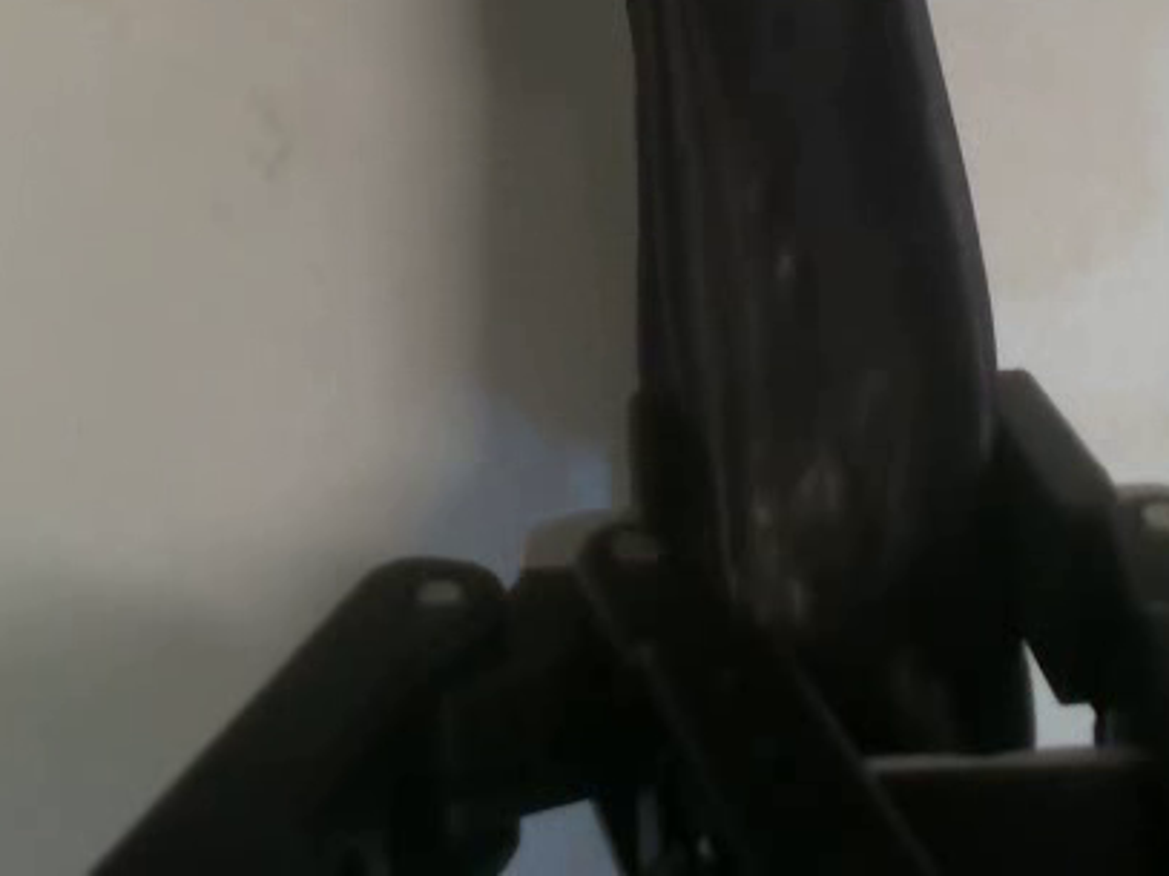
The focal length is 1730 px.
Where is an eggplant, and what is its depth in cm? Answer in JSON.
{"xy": [817, 314], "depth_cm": 16.6}
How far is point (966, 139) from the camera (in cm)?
24.8
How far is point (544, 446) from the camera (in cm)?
23.4
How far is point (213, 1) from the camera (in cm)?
23.8
